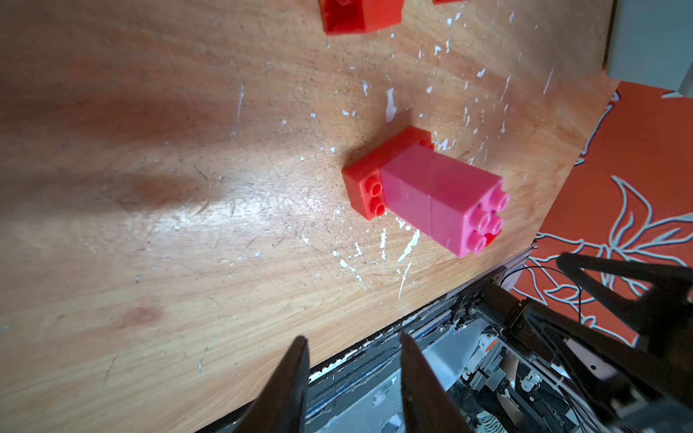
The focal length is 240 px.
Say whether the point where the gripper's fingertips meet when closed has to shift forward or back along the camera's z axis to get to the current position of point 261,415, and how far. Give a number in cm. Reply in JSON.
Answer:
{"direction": "back", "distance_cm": 3.5}

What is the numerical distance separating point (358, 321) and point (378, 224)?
0.350 feet

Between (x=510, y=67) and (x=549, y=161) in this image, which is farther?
(x=549, y=161)

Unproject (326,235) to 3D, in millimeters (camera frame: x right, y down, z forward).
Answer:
(-16, 17, 170)

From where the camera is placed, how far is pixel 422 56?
153 millimetres

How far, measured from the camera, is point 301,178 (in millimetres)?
138

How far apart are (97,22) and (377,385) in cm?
43.4

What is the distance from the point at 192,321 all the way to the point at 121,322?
30 millimetres

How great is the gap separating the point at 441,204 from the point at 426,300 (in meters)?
0.26

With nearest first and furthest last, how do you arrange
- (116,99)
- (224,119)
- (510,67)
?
(116,99) < (224,119) < (510,67)

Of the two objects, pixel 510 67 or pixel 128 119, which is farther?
pixel 510 67

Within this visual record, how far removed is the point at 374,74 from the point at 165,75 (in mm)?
99

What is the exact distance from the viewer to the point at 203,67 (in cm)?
9.2

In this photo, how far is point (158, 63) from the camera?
0.09 metres

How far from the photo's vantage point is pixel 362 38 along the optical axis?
0.12 metres

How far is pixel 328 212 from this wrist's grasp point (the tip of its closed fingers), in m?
0.08

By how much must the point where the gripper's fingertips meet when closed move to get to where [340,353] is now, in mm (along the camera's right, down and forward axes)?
(-10, 95, 167)

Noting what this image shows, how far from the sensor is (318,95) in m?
0.12

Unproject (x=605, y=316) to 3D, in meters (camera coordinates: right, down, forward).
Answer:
(0.619, 0.245, 0.590)

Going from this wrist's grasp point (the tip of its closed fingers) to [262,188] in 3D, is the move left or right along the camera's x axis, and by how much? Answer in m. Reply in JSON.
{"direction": "left", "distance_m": 0.046}

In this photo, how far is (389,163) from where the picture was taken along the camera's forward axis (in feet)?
0.48

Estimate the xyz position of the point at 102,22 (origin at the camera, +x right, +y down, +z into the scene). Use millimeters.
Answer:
(-76, -53, 74)

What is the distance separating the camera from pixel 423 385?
0.227ft

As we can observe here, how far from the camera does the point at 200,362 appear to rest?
0.15 meters

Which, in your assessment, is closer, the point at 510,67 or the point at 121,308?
the point at 121,308

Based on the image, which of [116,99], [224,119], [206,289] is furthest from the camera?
[206,289]
